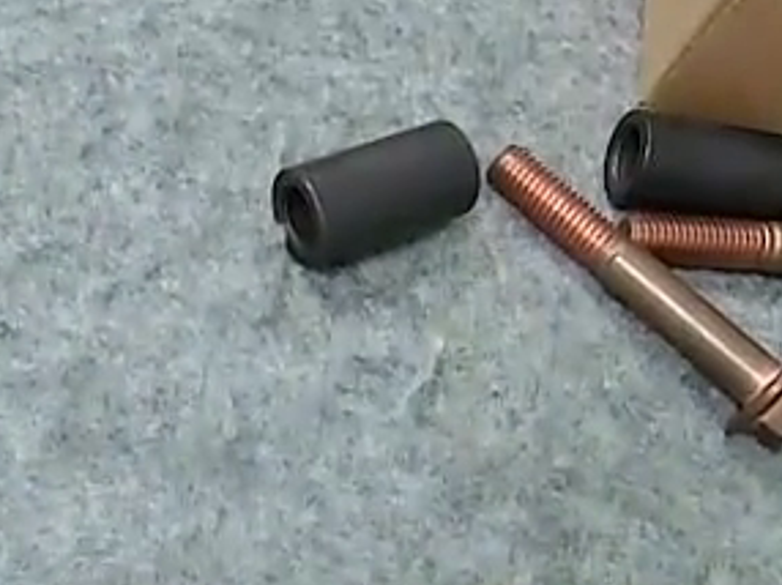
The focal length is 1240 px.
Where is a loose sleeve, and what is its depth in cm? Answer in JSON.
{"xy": [375, 192], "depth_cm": 22.4}
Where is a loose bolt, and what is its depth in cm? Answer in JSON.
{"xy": [657, 296], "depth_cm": 22.6}
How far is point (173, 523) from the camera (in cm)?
21.0
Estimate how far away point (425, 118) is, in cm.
25.1
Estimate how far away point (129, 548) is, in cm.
20.7
